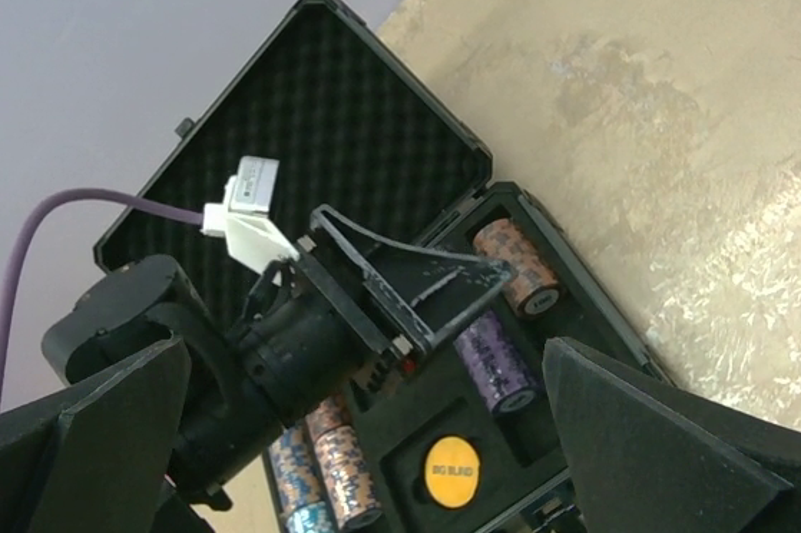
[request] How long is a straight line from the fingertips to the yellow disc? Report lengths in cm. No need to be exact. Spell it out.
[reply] Thirty-five centimetres.
